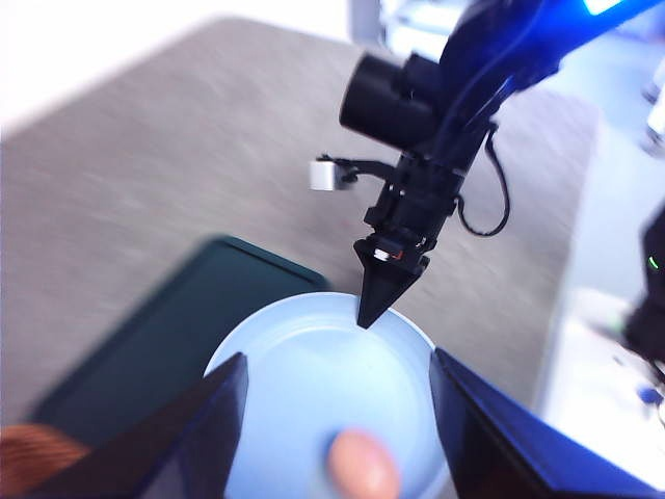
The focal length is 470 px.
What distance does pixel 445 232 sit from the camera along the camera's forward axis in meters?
0.595

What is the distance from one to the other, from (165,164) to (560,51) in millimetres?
553

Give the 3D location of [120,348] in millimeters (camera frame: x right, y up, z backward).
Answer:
(-219, -97, -461)

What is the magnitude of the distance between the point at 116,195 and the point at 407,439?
48.6 centimetres

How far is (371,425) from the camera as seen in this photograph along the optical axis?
38.1 cm

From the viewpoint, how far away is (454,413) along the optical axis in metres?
0.105

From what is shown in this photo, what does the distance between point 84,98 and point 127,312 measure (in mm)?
491

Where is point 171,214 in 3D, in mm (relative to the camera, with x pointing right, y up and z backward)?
(-222, 44, -604)

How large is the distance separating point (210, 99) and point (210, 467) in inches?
31.72

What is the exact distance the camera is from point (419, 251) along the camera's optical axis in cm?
37.1

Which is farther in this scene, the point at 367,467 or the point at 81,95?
the point at 81,95

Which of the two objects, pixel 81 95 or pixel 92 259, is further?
pixel 81 95

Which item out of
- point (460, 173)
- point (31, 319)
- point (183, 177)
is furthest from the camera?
point (183, 177)

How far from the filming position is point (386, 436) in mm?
375

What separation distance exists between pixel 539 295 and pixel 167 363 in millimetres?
396

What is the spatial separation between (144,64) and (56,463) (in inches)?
30.38

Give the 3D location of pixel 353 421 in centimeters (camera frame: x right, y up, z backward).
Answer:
(0.6, -14.0, -38.2)

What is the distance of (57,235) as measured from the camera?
57.2 cm

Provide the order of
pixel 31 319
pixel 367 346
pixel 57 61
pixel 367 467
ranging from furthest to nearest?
pixel 57 61, pixel 31 319, pixel 367 346, pixel 367 467

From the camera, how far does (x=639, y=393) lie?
441 mm

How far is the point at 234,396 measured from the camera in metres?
0.109

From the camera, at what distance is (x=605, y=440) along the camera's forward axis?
411 millimetres

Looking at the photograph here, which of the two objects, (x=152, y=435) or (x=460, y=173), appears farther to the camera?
(x=460, y=173)
